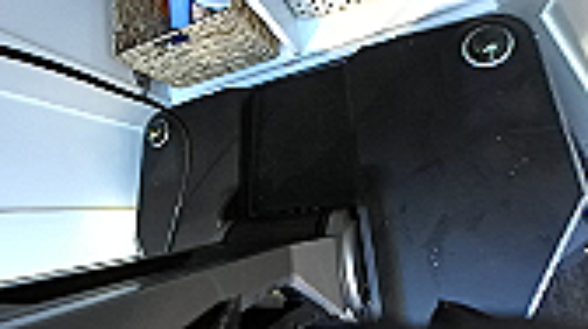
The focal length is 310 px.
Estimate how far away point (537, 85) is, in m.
0.354
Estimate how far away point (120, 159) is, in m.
0.675
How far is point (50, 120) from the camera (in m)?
0.557
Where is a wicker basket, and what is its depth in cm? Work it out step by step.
Position in the image: (229, 43)
Edge pixels: (117, 43), (278, 43)
Apparent span = 278 - 117 = 161 px
True span ≈ 36.3 cm
Distance from the camera = focal length × true span / apparent span = 310 × 36.3 / 161 = 69.9 cm
